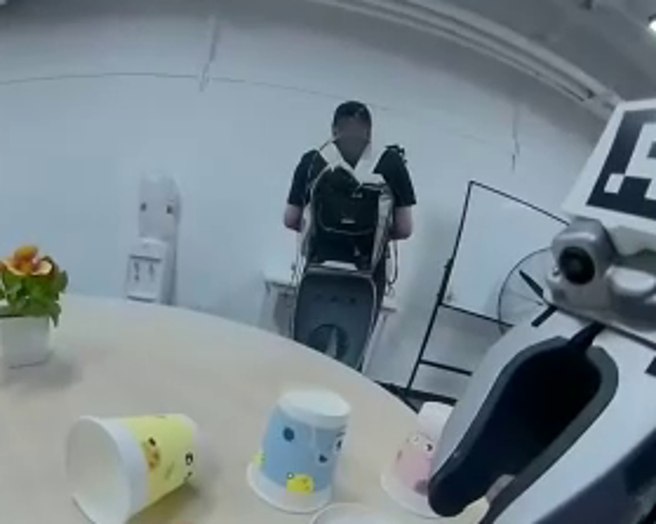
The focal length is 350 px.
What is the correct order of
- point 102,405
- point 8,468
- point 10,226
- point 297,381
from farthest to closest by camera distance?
point 10,226 > point 297,381 > point 102,405 > point 8,468

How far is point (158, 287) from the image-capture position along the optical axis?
234.1cm

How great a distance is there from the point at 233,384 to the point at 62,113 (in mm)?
3063

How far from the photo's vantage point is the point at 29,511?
0.129 m

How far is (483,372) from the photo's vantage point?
0.185 meters

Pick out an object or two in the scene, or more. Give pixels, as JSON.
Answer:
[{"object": "person", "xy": [342, 226]}]

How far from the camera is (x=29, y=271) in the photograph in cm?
30.5

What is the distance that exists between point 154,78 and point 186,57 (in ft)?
0.987

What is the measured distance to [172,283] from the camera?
2.532 m

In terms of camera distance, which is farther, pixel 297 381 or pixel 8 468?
pixel 297 381

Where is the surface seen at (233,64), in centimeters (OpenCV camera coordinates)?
(-60.8, -154.9, 270.2)

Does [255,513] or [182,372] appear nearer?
[255,513]

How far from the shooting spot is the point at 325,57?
2853 millimetres

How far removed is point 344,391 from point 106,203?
2.618 m

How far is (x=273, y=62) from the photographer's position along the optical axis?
9.088 feet

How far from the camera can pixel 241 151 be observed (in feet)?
8.835

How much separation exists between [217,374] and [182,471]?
274mm

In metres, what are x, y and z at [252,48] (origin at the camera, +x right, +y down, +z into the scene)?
(-0.461, -1.684, 2.739)
